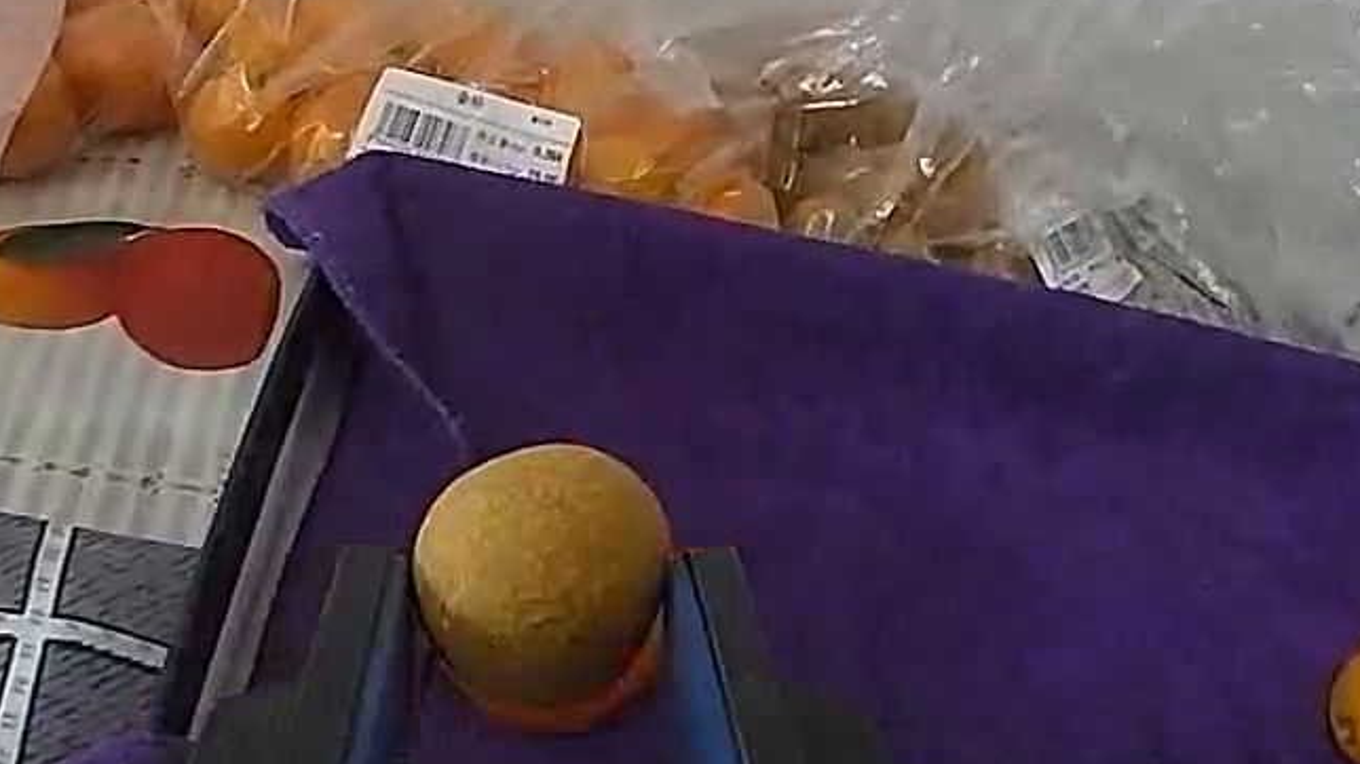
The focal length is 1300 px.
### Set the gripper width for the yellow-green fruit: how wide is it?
Roughly 2.2cm.

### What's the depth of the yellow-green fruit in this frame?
Roughly 11.0cm.

